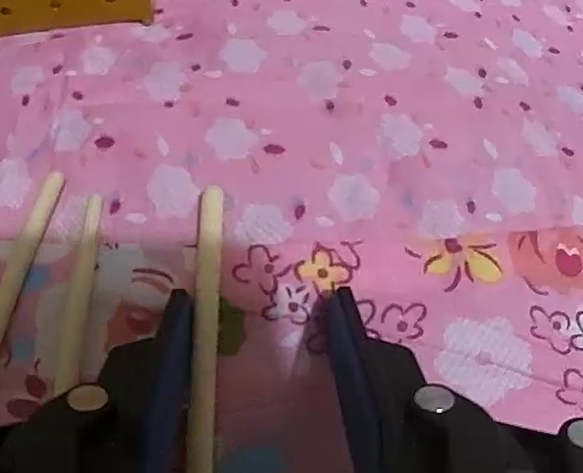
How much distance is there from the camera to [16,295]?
12.2 centimetres

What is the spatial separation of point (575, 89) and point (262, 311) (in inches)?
6.02

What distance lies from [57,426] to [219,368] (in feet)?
0.177

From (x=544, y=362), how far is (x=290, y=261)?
7.5 centimetres

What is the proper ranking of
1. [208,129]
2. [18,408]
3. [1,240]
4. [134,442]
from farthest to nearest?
[208,129]
[1,240]
[18,408]
[134,442]

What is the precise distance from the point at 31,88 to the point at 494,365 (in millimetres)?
172

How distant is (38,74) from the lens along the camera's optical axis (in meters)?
0.164

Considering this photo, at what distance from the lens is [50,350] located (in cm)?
11.7

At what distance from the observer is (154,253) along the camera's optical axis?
13.3 centimetres

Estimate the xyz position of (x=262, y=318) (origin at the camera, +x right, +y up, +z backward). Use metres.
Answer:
(-0.007, -0.020, -0.127)

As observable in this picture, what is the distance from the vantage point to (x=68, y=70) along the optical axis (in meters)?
0.165

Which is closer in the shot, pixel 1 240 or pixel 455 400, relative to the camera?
pixel 455 400

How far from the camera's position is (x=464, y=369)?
123mm

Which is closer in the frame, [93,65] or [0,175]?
[0,175]

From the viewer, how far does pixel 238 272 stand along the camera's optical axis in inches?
5.22

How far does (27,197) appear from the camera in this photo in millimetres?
138

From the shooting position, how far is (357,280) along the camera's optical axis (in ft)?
0.438

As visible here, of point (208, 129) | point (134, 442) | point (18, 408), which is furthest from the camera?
point (208, 129)

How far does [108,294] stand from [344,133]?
85 mm

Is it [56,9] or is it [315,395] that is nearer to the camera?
[315,395]

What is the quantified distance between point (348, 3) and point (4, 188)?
149mm

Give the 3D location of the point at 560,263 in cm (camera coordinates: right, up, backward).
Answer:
(8.0, -1.0, -13.9)

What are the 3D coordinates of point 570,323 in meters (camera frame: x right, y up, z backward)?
(0.079, -0.027, -0.130)
